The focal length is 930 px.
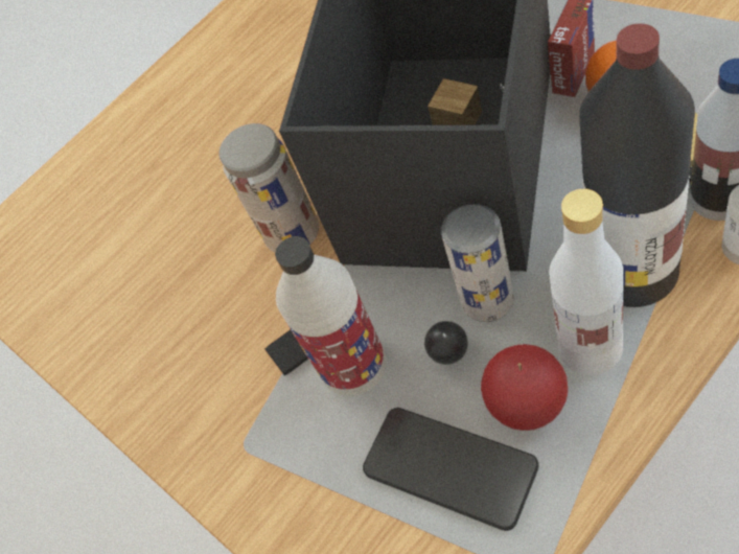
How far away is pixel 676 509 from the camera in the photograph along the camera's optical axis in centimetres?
148.2

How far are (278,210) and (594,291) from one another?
354 mm

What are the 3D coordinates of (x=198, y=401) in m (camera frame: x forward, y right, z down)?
(0.960, -0.176, 0.128)

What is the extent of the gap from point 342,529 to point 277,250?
270 millimetres

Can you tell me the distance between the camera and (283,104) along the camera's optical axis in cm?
116.0

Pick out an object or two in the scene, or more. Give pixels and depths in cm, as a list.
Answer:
- plug (286,352): 95.6 cm
- ball (445,342): 88.4 cm
- bottle (586,289): 75.5 cm
- can (479,261): 83.6 cm

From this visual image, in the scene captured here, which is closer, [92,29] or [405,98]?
[405,98]

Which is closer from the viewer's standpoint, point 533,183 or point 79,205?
point 533,183

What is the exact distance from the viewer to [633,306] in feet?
2.960

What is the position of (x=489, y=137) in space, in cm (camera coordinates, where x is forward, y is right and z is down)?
(78.3, 10.1, -11.7)

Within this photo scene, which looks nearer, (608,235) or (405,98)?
(608,235)

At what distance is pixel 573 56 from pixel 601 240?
0.352 m

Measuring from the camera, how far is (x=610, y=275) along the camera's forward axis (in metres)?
0.754

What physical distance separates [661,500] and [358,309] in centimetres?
88.2

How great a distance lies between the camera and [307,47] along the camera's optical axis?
87.7 cm

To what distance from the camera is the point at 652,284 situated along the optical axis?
2.856ft

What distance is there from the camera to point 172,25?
240.0 centimetres

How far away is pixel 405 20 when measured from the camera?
1.089 metres
